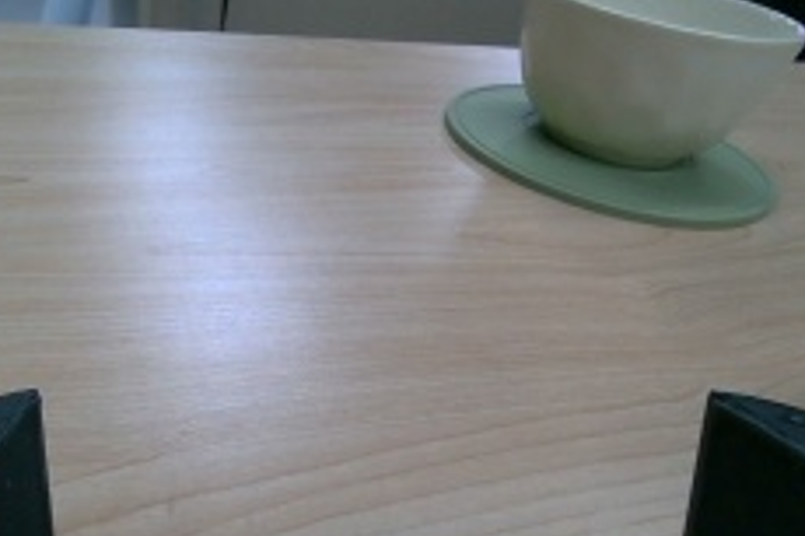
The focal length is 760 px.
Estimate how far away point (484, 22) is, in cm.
162.3
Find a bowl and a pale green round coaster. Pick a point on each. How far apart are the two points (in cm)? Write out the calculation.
Bowl: pixel (652, 57), depth: about 30.0 cm
Pale green round coaster: pixel (715, 190), depth: about 34.5 cm
Gap across the image: about 6.5 cm
Depth gap = 34.5 - 30.0 = 4.5 cm
Distance = sqrt(gap across the image^2 + depth gap^2) = sqrt(6.5^2 + 4.5^2) = 7.9 cm
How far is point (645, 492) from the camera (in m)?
0.192
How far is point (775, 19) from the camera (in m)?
0.348
